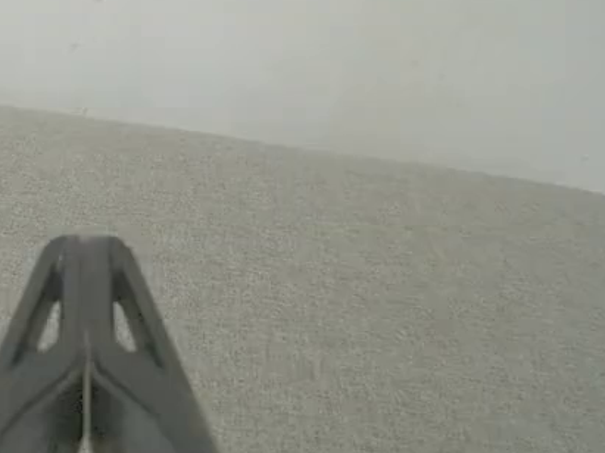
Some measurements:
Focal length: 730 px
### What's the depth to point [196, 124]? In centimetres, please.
66.3 centimetres

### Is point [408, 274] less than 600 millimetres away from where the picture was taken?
yes

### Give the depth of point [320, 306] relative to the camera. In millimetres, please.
366 millimetres

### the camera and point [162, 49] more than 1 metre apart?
no

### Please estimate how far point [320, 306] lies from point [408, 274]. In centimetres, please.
6.6 centimetres

